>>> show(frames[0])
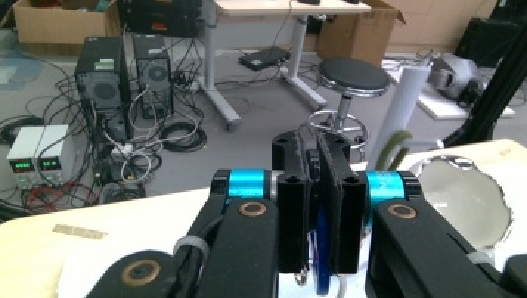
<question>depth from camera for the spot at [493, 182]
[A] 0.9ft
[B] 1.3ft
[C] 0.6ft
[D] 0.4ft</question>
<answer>[B]</answer>
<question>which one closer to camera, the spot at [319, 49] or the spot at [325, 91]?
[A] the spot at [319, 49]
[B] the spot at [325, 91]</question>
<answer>[B]</answer>
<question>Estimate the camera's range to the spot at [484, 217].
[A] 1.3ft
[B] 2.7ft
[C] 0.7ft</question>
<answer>[A]</answer>
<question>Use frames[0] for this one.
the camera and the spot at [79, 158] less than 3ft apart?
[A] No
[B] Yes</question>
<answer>[A]</answer>
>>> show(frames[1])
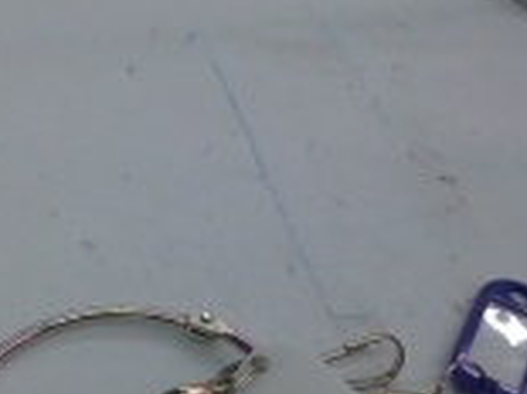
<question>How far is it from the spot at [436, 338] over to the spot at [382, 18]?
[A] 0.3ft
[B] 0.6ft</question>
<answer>[B]</answer>
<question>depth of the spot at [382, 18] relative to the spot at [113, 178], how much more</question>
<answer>0.3ft</answer>
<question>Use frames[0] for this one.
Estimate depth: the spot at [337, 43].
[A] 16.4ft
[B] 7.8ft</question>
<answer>[B]</answer>
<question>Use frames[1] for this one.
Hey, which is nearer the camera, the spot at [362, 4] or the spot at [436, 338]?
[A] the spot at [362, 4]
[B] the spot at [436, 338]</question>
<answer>[B]</answer>
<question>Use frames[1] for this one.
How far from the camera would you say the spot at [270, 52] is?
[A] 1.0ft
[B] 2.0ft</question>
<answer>[A]</answer>
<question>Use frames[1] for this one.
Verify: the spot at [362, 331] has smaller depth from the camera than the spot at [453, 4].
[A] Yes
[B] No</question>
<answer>[A]</answer>
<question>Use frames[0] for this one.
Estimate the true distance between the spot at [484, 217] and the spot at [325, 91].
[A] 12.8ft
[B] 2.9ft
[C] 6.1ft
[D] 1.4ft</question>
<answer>[C]</answer>
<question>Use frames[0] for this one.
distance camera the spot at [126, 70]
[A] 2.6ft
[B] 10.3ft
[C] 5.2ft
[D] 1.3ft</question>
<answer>[C]</answer>
